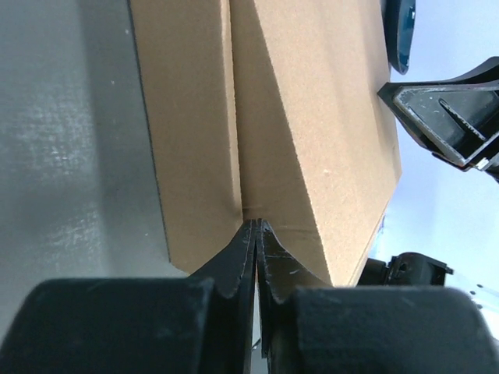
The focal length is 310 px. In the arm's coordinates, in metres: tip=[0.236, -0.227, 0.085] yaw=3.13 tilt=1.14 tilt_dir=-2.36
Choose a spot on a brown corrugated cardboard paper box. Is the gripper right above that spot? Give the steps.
Brown corrugated cardboard paper box: at (320, 161)
Spot straight below the gripper: (212, 218)
Offset right in the picture ≈ 0.026 m
Offset up in the picture ≈ 0.031 m
Picture right, in the arm's axes = (cos(yaw), sin(yaw)) = (cos(3.13), sin(3.13)) = (-1.000, 0.012)
Picture up, in the arm's axes = (-sin(yaw), cos(yaw)) = (-0.012, -1.000)
Move = offset right * picture right + offset up * picture up = 0.026 * (-1.000, 0.012) + 0.031 * (-0.012, -1.000) = (-0.026, -0.031) m
Goal = tip + move = (0.236, -0.227) + (-0.026, -0.031) = (0.210, -0.258) m
Length of the move = sqrt((-0.026)^2 + (-0.031)^2) = 0.040 m
Lined up (within 0.02 m)? 0.040 >= 0.02, so no
